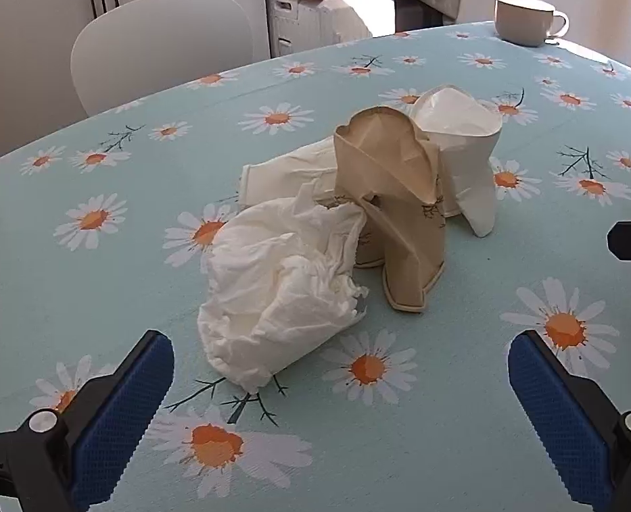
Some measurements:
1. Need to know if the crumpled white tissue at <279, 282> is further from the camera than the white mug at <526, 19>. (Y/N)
N
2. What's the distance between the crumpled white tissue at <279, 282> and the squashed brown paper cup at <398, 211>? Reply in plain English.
Straight-line distance, the crumpled white tissue at <279, 282> to the squashed brown paper cup at <398, 211>: 5.4cm.
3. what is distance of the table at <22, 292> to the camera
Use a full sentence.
The picture puts the table at <22, 292> at a depth of 22.3cm.
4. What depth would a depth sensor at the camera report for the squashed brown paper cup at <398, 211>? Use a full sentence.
The depth of the squashed brown paper cup at <398, 211> is 16.4cm.
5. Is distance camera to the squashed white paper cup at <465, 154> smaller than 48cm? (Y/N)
Y
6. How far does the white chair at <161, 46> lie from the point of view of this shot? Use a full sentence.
From where the picture was taken, the white chair at <161, 46> is about 72.1cm away.
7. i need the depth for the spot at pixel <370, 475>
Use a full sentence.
The spot at pixel <370, 475> lies at roughly 14.7cm from the camera.
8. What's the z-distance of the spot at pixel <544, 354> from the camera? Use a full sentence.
The spot at pixel <544, 354> has a depth from the camera of 9.3cm.
